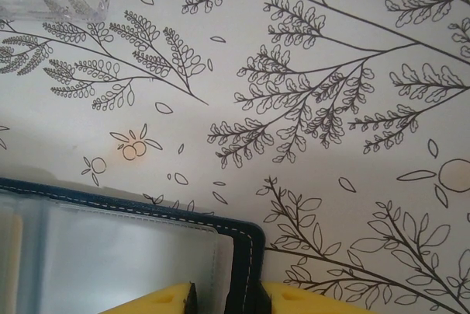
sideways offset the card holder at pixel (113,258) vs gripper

Left 1.5 inches.

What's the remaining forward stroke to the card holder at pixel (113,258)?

Approximately 0.4 inches.

